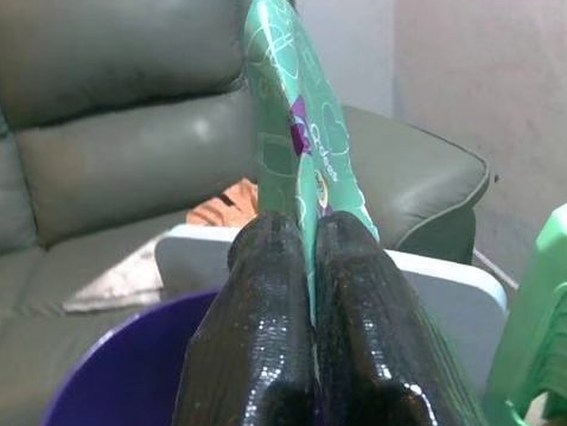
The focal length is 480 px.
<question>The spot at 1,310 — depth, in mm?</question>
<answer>811 millimeters</answer>
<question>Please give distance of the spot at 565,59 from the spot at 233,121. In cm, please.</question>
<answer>66.2 centimeters</answer>
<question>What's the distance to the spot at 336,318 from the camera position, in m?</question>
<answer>0.068 meters</answer>
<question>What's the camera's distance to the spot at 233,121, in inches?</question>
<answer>42.2 inches</answer>
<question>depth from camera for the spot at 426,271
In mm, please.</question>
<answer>434 millimeters</answer>
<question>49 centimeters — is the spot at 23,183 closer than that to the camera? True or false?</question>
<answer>false</answer>
